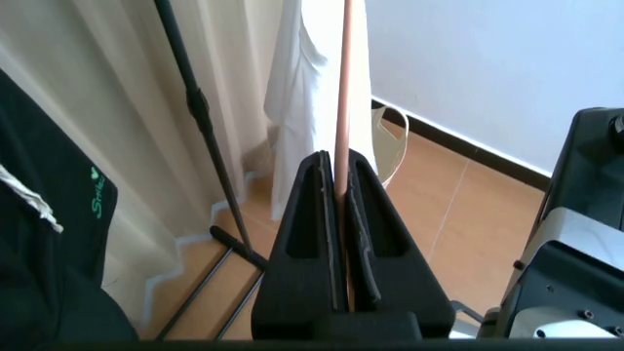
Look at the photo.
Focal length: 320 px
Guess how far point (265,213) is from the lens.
52.4in
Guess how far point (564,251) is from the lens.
13.5in
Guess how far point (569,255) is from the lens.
13.4in
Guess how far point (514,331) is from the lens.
12.2in
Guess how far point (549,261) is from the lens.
13.7in
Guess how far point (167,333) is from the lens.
41.6in
